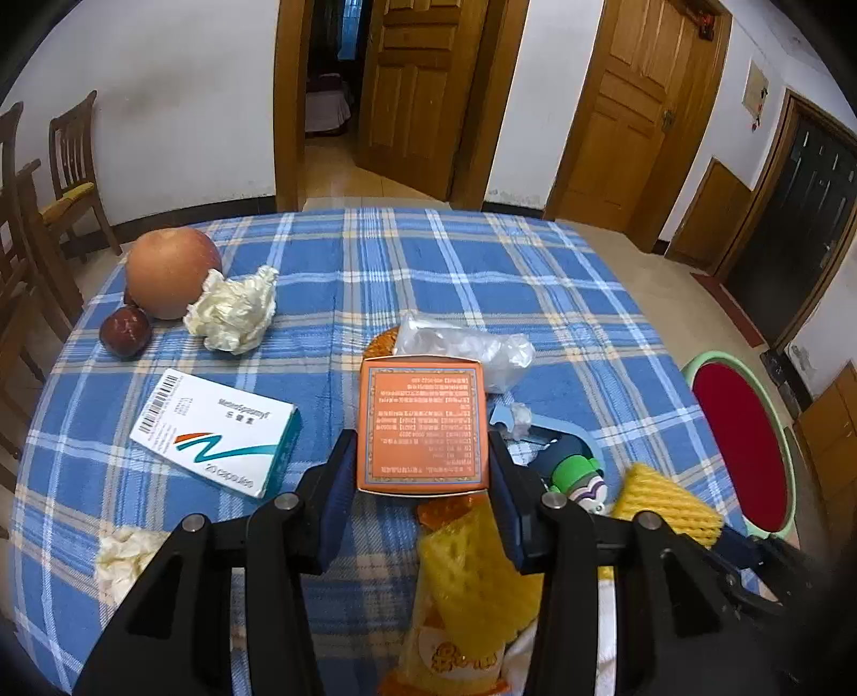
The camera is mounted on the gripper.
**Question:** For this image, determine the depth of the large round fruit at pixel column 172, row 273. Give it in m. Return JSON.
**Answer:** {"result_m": 0.162}

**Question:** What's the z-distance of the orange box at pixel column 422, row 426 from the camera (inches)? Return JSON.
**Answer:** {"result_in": 4.3}

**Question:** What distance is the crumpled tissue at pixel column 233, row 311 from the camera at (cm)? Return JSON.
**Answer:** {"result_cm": 15.3}

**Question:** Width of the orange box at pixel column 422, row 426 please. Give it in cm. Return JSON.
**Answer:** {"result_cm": 4.4}

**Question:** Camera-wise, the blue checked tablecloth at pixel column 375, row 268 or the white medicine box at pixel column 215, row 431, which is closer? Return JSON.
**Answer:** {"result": "white medicine box"}

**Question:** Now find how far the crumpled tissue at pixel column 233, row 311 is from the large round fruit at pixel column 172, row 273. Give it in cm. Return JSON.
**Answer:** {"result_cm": 6.9}

